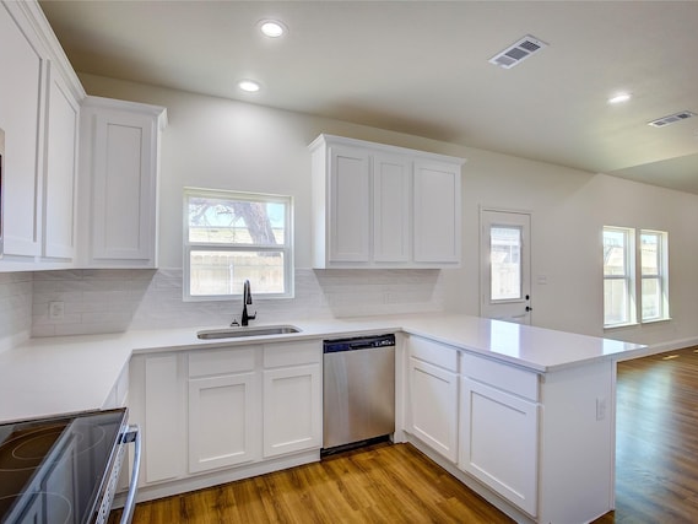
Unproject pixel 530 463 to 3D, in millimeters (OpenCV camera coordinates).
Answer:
(914, 1014, 1845)

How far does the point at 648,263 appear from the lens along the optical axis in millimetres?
6148

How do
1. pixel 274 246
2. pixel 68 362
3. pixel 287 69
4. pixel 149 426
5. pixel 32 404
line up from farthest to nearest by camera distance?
1. pixel 274 246
2. pixel 287 69
3. pixel 149 426
4. pixel 68 362
5. pixel 32 404

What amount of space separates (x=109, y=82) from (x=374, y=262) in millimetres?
2366

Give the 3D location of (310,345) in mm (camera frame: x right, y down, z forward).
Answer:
(-266, 582, 2546)

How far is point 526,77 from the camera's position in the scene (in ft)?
8.55

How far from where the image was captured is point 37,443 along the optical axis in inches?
40.5

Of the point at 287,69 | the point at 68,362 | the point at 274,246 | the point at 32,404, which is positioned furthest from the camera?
the point at 274,246

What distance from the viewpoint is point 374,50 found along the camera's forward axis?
228 cm

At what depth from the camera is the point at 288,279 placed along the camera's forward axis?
124 inches

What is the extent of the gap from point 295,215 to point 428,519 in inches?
91.5

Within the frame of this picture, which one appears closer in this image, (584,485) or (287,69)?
(584,485)

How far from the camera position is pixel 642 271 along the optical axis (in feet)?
19.7

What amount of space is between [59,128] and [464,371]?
260 cm

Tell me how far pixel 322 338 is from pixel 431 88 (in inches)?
79.9

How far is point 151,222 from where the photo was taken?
237cm

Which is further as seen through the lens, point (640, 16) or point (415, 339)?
point (415, 339)

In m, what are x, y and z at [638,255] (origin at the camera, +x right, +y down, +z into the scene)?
(4.54, -0.10, 5.75)

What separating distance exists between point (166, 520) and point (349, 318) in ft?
6.11

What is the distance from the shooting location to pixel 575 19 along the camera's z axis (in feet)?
6.51

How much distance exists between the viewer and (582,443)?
191cm

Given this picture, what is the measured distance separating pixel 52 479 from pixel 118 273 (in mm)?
1968
